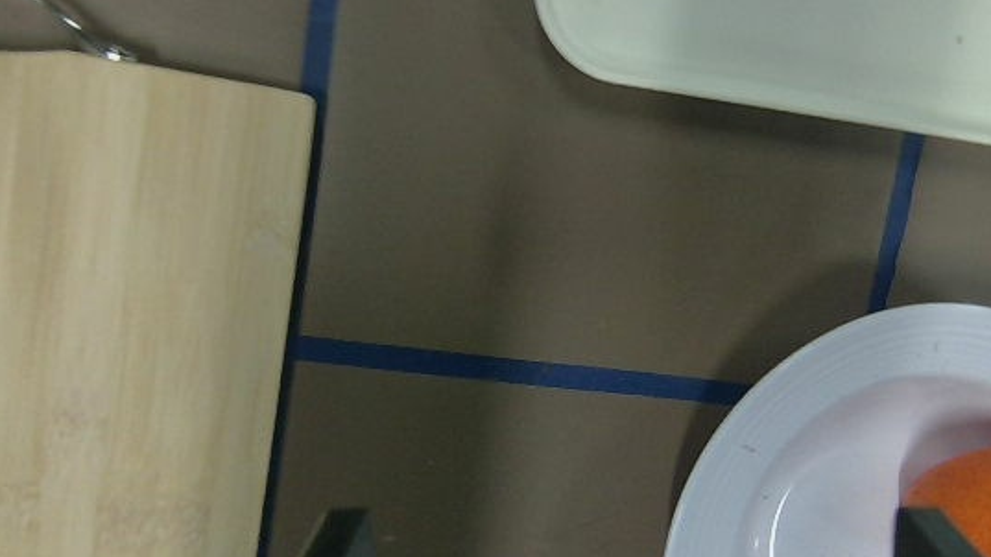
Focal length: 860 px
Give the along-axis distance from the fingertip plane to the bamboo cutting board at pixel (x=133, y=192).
0.140 m.
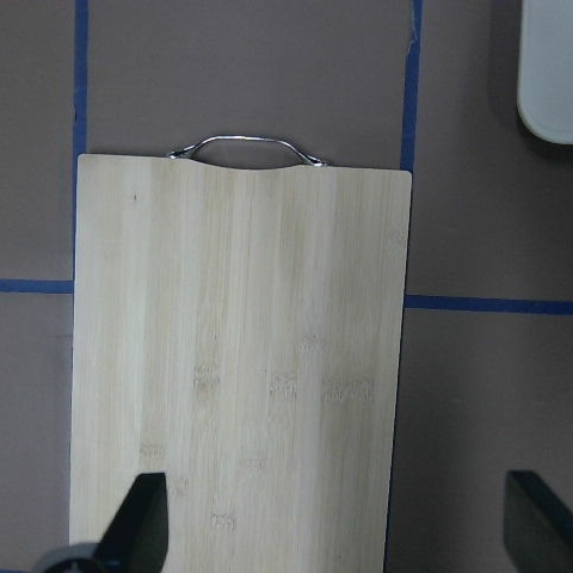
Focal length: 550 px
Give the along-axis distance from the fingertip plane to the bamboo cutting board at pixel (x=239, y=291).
0.251 m.
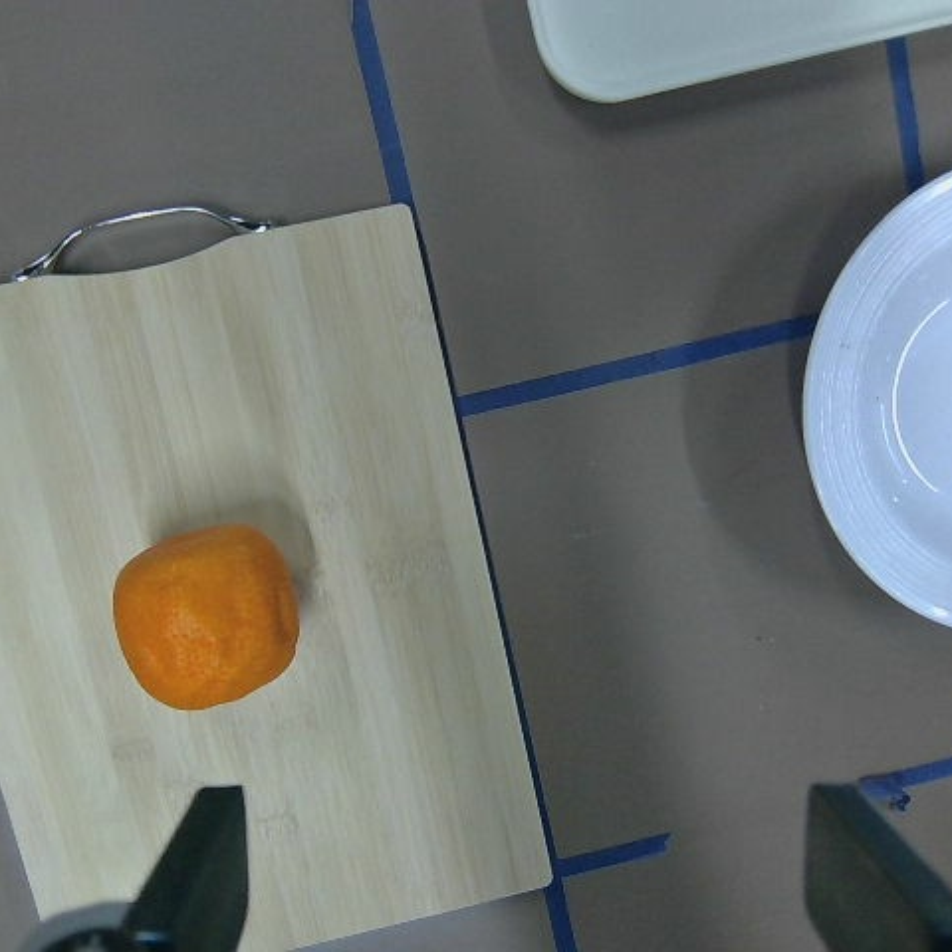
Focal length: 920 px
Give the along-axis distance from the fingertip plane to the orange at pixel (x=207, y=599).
0.196 m.
